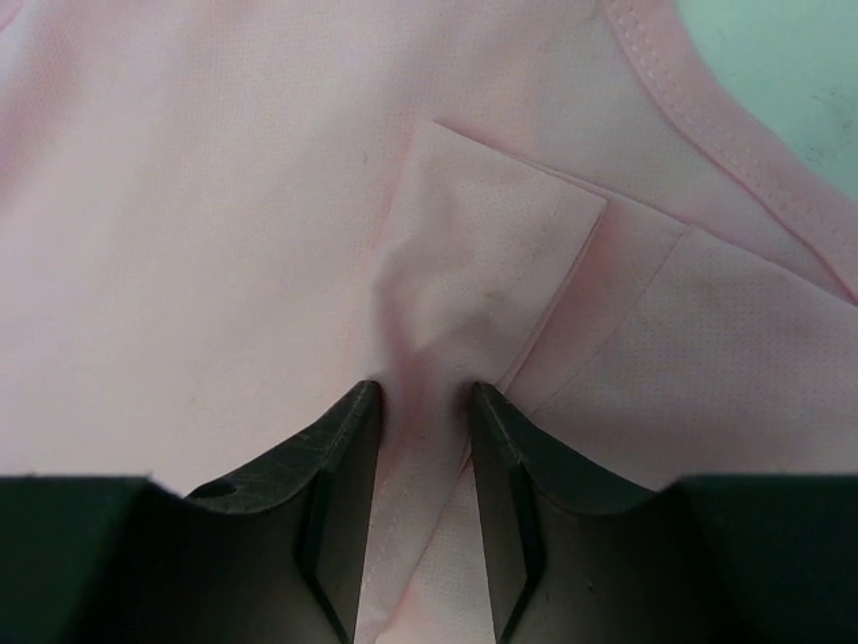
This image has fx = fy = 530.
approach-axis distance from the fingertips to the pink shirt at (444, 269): 25mm
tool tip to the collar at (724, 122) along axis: 38mm
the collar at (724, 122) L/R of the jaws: right
